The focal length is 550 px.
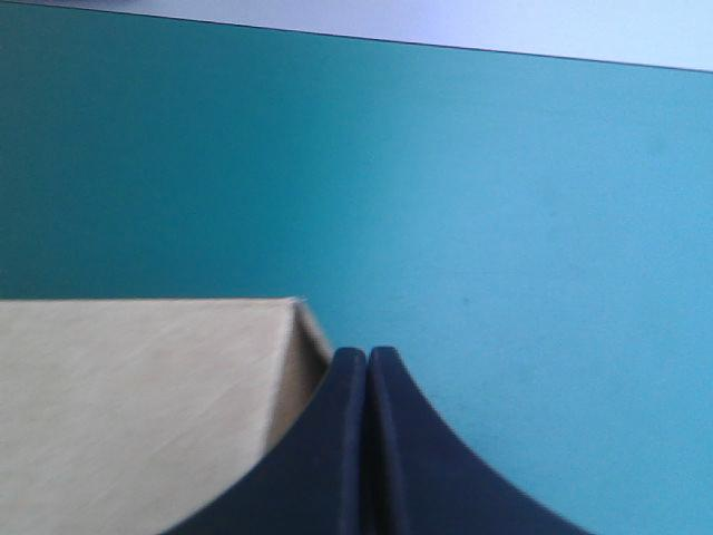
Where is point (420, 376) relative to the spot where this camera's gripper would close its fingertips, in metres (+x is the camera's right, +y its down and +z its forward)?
(0.041, 0.055, 0.237)

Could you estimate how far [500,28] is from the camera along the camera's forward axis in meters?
0.46

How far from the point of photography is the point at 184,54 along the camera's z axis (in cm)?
48.5

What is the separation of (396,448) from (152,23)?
51.6 cm

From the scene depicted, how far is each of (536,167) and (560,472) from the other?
206 millimetres

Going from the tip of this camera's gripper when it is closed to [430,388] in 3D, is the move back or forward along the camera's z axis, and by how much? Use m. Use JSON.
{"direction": "forward", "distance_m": 0.233}

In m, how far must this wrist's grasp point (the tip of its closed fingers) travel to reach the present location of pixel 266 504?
0.06

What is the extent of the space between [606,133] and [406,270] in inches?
7.12

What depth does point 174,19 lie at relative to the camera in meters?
0.50

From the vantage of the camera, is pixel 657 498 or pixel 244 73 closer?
pixel 657 498

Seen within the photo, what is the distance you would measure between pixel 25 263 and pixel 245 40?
25.5cm

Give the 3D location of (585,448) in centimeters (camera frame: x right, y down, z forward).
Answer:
(13.7, 12.3, 33.0)

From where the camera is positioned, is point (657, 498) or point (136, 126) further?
point (136, 126)

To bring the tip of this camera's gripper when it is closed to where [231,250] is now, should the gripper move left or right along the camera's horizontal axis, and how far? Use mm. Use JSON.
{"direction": "left", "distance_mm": 94}

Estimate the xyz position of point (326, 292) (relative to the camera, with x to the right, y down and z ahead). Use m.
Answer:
(-0.020, 0.036, 0.389)

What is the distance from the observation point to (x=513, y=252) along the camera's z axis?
1.255 ft

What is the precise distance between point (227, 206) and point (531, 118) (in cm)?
24.2

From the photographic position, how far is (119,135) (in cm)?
46.0

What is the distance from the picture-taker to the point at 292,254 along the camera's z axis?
40.3 cm

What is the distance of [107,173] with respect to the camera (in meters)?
0.45

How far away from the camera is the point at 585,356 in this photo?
350 mm

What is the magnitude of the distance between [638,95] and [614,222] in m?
0.11

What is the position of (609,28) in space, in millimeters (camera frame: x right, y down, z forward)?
(202, -169, 440)

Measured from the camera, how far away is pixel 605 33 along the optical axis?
0.44m
